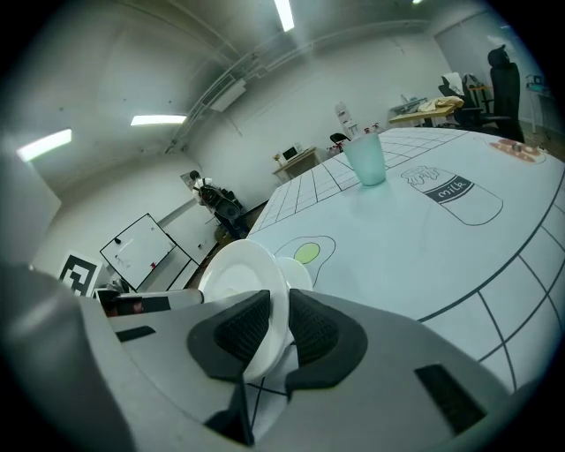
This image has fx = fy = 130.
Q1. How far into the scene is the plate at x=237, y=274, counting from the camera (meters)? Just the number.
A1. 0.15

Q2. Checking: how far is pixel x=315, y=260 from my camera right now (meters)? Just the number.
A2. 0.19

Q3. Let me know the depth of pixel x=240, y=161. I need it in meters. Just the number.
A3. 3.55

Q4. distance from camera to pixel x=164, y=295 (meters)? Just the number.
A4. 0.11

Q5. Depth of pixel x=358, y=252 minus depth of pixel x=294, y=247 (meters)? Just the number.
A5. -0.09

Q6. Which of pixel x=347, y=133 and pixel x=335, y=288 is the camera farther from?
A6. pixel x=347, y=133

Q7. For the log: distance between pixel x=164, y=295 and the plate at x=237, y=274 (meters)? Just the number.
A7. 0.09

